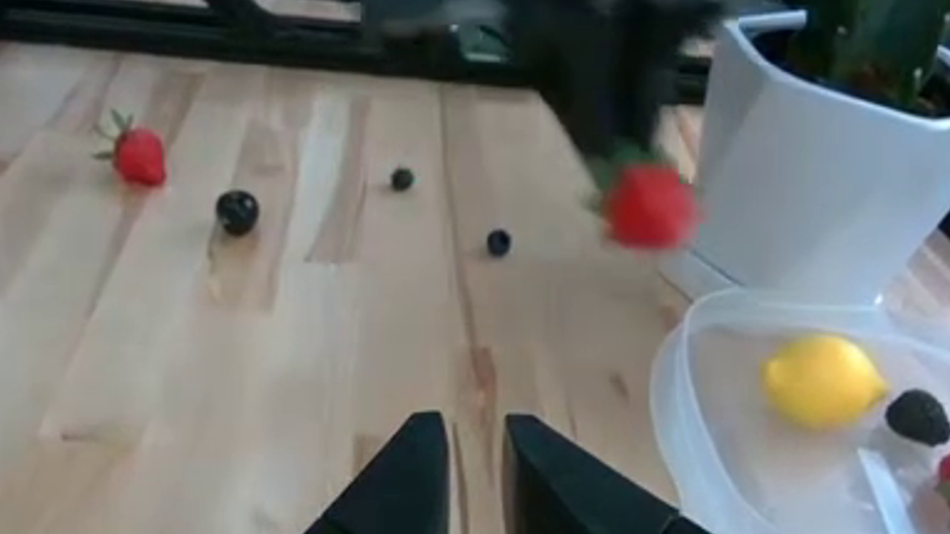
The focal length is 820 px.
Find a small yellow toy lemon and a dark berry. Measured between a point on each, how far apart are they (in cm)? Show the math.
Small yellow toy lemon: at (826, 386), depth ≈ 36.4 cm
Dark berry: at (235, 204), depth ≈ 46.0 cm
Difference in the image plane ≈ 30.1 cm
Depth difference = 46.0 - 36.4 = 9.6 cm
Total distance = √(difference in the image plane² + depth difference²) = √(30.1² + 9.6²) = 31.6 cm
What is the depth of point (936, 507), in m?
0.349
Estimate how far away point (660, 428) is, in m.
0.335
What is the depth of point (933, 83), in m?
0.413
